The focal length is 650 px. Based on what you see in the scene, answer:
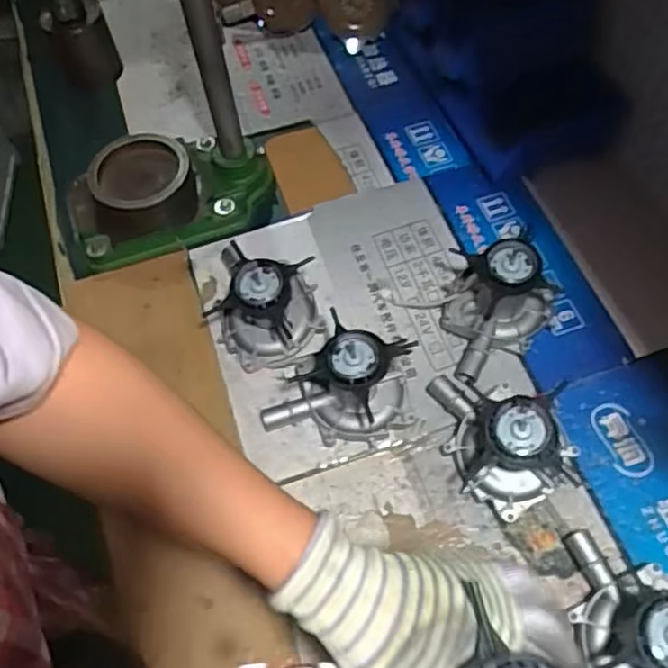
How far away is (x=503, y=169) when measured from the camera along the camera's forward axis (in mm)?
827

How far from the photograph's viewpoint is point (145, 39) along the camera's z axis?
3.483ft

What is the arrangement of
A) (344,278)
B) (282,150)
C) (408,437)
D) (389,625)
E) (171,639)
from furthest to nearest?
(282,150)
(344,278)
(408,437)
(171,639)
(389,625)

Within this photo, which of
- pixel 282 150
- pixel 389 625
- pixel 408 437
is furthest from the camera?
pixel 282 150

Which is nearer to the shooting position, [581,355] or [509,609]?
[509,609]

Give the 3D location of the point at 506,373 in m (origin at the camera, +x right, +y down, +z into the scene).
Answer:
(0.193, 0.044, 0.732)

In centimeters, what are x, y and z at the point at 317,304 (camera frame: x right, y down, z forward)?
(-2.0, -3.5, 77.1)

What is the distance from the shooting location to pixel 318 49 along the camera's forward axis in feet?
3.38

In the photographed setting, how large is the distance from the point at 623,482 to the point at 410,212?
0.40 m

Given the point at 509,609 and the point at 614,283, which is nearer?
the point at 509,609

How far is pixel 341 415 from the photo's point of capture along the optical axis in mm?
683

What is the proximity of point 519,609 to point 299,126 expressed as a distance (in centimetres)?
75.5

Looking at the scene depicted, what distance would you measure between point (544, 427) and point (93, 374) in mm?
402

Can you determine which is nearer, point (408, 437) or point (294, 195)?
point (408, 437)

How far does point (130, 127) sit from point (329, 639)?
834mm

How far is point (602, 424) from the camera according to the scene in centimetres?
68.9

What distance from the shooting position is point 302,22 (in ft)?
3.31

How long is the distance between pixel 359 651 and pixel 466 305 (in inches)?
18.32

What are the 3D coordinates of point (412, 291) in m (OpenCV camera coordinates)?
(0.094, -0.051, 0.780)

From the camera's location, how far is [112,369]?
350 millimetres

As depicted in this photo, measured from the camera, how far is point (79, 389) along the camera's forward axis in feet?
1.12

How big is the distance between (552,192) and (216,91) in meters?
0.43

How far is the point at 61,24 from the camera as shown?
2.049ft
